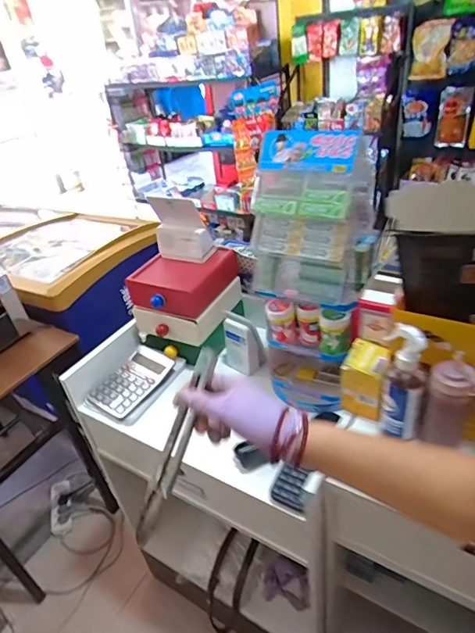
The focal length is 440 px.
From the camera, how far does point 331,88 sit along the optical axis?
244.1cm

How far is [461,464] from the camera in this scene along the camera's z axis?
0.43m

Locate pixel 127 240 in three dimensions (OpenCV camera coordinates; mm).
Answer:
(-346, -240, 1384)

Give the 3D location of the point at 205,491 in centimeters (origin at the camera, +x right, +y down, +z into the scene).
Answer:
(-6.3, 34.0, 85.6)

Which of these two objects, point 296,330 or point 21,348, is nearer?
point 296,330

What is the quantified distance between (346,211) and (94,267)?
0.95 metres

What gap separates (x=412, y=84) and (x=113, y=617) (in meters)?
2.52

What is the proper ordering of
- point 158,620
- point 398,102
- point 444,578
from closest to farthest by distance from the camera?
1. point 444,578
2. point 158,620
3. point 398,102

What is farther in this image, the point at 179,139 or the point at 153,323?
the point at 179,139

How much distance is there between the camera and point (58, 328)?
1.40 metres

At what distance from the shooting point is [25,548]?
1.50 m

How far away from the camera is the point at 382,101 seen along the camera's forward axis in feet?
7.07

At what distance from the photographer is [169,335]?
3.356 ft

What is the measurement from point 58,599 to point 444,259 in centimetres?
158.4

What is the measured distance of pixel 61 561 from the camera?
1513mm

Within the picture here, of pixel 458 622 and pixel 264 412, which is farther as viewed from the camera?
pixel 458 622

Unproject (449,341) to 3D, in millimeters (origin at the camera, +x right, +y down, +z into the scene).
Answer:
(303, 35, 628)

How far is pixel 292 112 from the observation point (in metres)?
2.46

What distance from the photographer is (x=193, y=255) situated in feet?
3.29

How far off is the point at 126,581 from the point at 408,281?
4.157 ft

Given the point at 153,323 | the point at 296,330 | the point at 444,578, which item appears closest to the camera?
the point at 444,578

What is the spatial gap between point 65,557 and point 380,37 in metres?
2.70

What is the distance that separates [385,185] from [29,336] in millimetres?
1827
